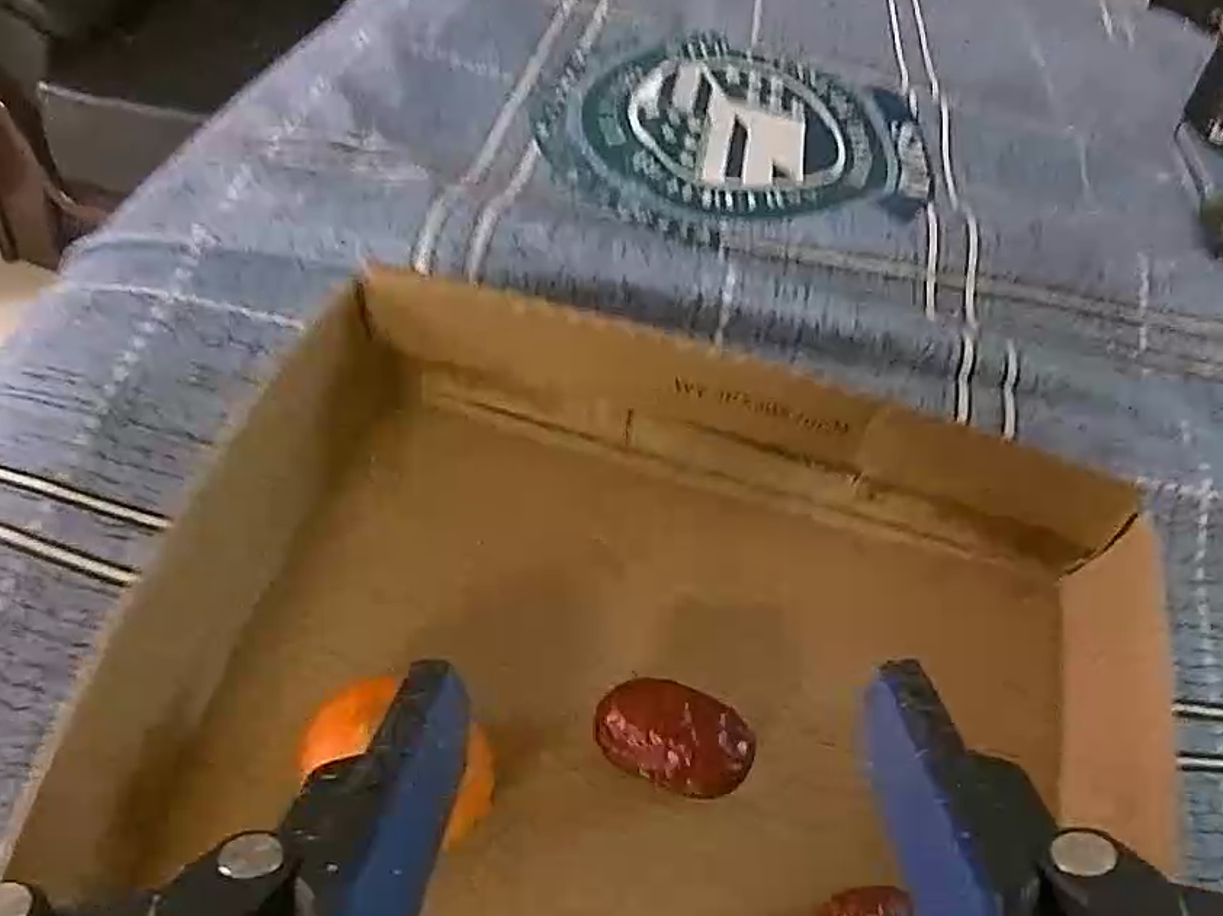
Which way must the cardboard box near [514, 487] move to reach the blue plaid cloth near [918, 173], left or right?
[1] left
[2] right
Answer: [2] right
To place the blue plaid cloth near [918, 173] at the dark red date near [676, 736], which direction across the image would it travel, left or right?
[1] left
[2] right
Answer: [1] left
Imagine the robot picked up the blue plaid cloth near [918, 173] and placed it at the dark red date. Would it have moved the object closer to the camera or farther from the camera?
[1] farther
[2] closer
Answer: [2] closer
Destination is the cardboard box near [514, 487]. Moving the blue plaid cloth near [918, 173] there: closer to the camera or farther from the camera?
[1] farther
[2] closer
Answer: [2] closer
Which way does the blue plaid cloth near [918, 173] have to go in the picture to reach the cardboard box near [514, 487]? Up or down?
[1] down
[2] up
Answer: [1] down
